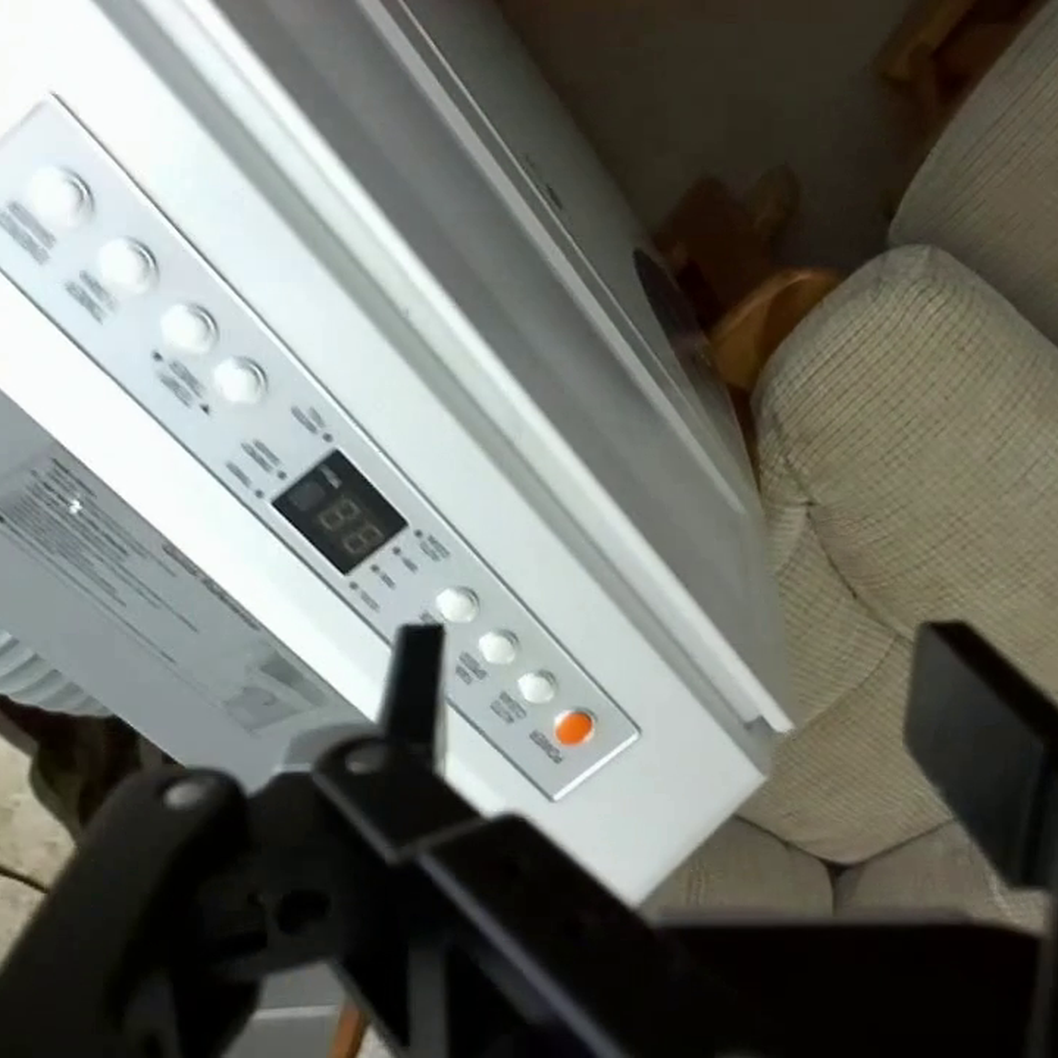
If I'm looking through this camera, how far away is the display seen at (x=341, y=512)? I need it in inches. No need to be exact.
14 inches from the camera.
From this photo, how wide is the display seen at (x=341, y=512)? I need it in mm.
About 37 millimeters.
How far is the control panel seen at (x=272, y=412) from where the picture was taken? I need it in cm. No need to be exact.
It's about 34 centimeters away.
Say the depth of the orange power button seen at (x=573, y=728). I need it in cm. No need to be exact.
Around 43 centimeters.
